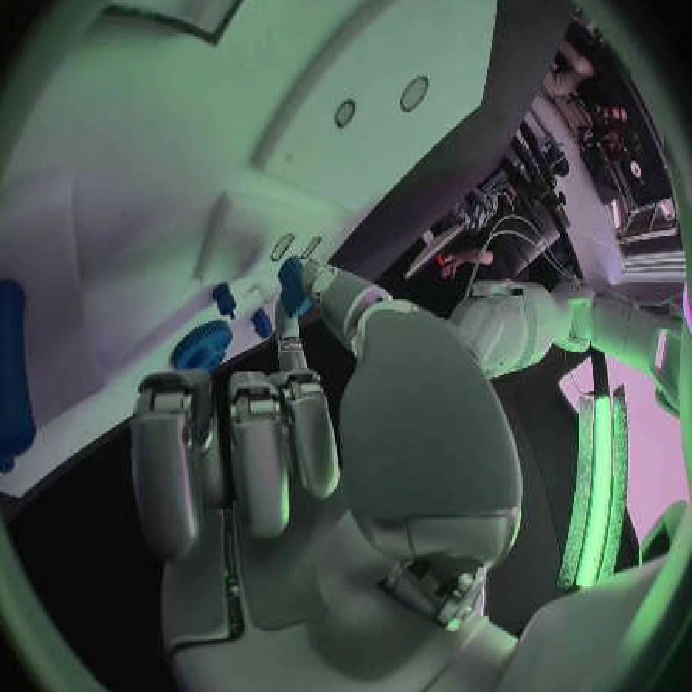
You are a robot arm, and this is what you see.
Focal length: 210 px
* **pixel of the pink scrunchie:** No pink scrunchie in view
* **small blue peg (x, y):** (225, 298)
